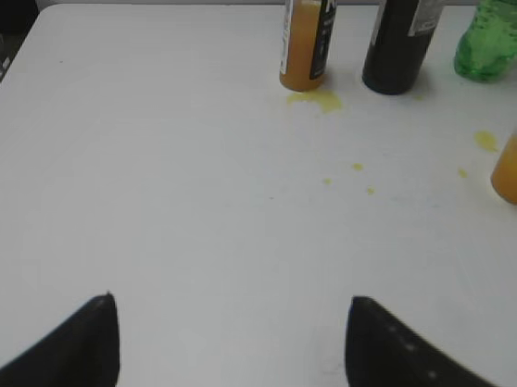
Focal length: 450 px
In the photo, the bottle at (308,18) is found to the right of the gripper.
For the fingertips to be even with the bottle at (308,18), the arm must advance 347 mm.
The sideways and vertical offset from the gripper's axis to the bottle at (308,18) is 72 mm right and 90 mm up.
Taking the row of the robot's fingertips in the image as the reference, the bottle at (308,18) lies above it.
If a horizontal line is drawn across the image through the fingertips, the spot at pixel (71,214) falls above it.
